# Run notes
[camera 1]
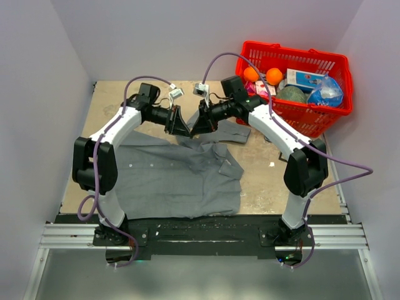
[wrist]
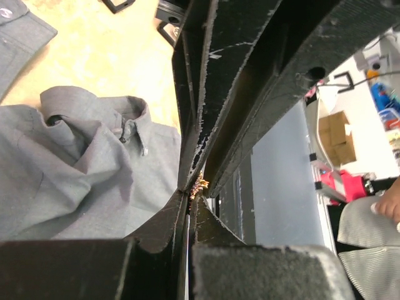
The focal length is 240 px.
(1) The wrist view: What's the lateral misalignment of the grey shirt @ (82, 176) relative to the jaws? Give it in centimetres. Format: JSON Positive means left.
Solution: {"left_cm": 9.5}
